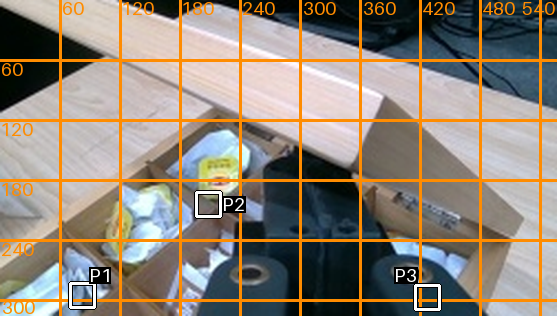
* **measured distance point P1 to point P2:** 9 cm.
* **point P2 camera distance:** 30 cm.
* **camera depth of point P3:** 6 cm.
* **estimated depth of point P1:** 27 cm.
